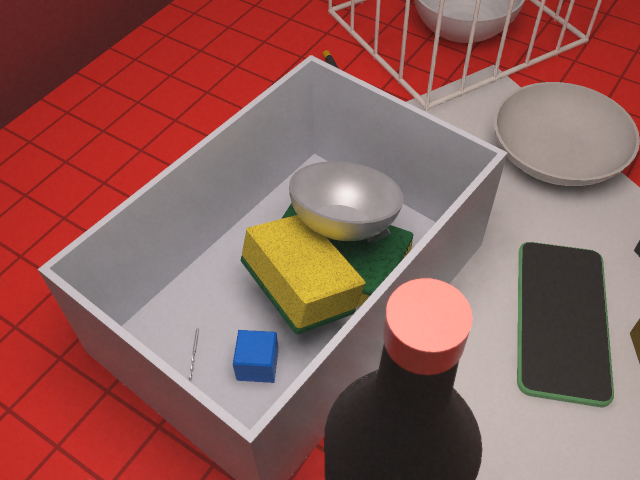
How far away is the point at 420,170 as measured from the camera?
2.014 feet

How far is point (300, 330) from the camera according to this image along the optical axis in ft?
1.696

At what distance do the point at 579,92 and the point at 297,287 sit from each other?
15.88 inches

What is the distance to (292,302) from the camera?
0.510m

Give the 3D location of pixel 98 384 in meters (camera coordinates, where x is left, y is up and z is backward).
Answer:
(0.179, -0.117, -0.555)

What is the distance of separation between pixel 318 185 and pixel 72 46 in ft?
1.394

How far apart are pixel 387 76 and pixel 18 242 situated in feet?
1.410

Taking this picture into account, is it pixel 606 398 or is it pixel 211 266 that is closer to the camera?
pixel 606 398

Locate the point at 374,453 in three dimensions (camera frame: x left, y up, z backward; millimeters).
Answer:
(-23, -92, -296)

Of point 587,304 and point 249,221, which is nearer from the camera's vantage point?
point 587,304

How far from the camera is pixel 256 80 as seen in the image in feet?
2.570

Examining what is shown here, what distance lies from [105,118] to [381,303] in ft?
1.408

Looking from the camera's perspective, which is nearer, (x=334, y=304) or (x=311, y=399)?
(x=311, y=399)

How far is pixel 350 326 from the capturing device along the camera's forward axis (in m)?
0.446

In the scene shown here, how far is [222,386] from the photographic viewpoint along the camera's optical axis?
0.549 metres

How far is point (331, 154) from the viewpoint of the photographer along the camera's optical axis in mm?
687

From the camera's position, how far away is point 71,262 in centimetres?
49.3
